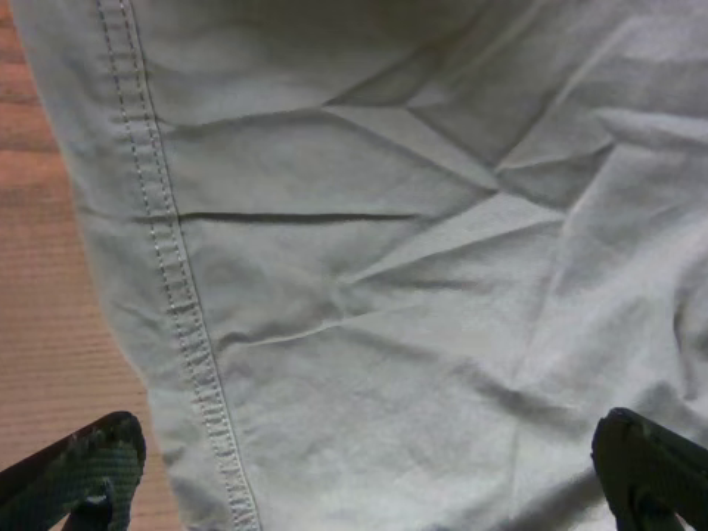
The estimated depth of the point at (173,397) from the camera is 195 millimeters.
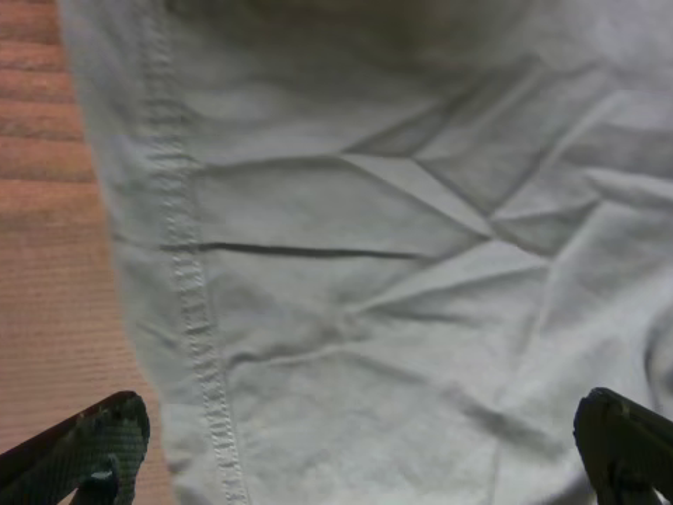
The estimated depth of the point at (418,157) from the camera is 177 millimeters.
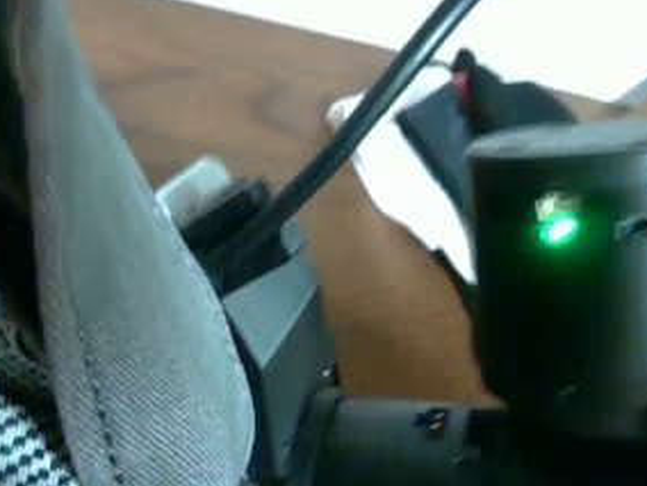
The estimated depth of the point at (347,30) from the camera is 586 millimeters.
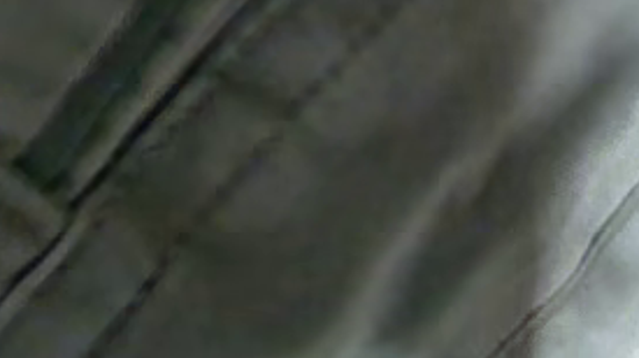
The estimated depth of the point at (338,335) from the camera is 116 millimeters.
